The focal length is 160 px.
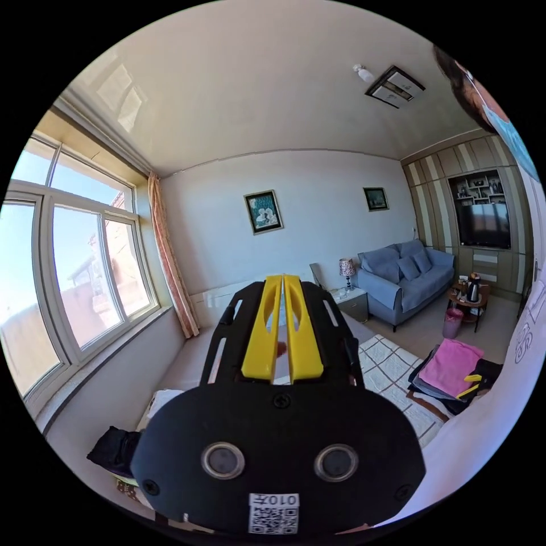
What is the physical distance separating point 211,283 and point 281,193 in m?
2.074

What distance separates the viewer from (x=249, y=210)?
2665 mm

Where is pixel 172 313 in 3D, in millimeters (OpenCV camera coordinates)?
(-1733, 589, 2346)

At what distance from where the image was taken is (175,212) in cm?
245.7

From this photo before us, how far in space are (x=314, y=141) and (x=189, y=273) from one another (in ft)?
11.370

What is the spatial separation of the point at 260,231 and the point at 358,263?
2.047 metres

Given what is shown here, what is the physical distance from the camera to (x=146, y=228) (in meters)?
2.104

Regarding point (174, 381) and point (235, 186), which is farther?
point (235, 186)

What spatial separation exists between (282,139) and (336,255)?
7.938 ft

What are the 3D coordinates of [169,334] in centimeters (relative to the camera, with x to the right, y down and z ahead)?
(-165.3, 87.3, 212.0)

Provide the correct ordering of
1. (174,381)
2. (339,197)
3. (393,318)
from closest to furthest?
1. (174,381)
2. (393,318)
3. (339,197)

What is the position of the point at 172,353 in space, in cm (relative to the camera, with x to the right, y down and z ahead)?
(-157.1, 115.1, 201.5)

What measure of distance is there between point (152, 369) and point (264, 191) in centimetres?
326.7

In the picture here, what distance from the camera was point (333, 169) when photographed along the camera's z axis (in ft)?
8.938

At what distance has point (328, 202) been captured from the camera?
2.816 metres

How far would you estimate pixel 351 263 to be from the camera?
110.95 inches

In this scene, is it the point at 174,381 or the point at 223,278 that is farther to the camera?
the point at 223,278

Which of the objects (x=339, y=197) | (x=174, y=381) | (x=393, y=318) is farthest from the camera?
(x=339, y=197)

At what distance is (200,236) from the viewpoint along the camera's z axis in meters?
2.607

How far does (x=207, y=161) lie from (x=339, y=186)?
2.634 m

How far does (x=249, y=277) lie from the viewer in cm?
281.9

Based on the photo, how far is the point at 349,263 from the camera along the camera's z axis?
2.814 m
